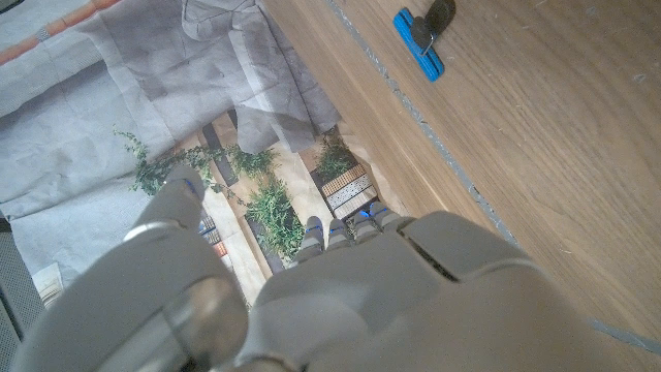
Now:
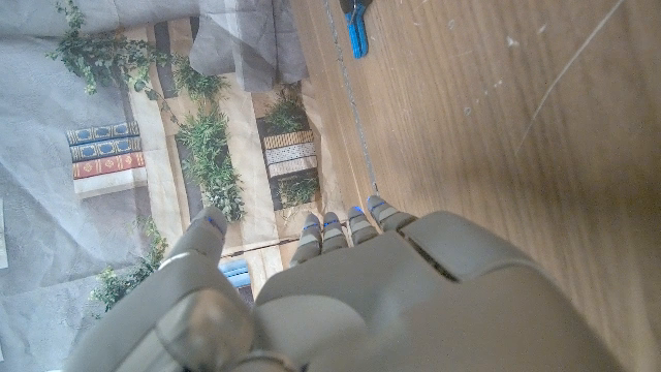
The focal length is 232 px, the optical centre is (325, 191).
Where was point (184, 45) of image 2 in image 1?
[230, 136]
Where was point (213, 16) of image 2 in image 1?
[245, 102]
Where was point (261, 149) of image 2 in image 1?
[323, 198]
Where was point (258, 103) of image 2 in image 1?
[307, 159]
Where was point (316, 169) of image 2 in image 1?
[378, 198]
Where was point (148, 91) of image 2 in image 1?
[213, 186]
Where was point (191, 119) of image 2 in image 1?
[254, 195]
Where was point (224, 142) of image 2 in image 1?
[288, 204]
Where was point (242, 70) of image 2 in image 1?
[284, 136]
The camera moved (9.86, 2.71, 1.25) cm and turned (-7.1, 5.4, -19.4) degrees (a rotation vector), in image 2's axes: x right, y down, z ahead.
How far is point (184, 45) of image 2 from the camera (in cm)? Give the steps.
In image 1: (230, 136)
Lens distortion: small, but non-square pixels can throw off triangulation
Estimated depth ≈ 53.5 cm
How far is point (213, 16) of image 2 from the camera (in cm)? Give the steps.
In image 1: (245, 102)
Lens distortion: small, but non-square pixels can throw off triangulation
Estimated depth ≈ 56.8 cm
